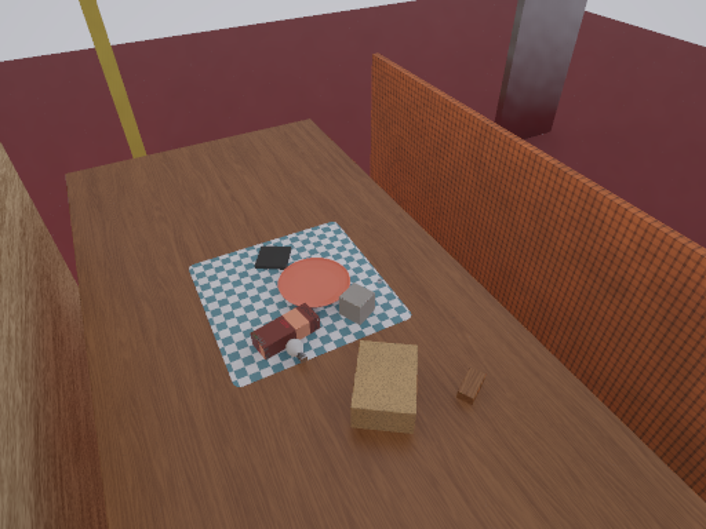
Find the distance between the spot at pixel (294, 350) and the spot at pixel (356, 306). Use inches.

5 inches

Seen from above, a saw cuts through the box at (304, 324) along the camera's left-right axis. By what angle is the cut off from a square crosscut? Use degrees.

52°

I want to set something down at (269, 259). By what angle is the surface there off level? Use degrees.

2°

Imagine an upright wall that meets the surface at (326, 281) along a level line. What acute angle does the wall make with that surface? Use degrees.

90°

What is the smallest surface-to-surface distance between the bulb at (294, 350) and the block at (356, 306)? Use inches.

4 inches

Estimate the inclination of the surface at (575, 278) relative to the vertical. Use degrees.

0°

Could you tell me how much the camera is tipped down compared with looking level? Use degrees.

41°

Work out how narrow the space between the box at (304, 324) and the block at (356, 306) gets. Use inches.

2 inches

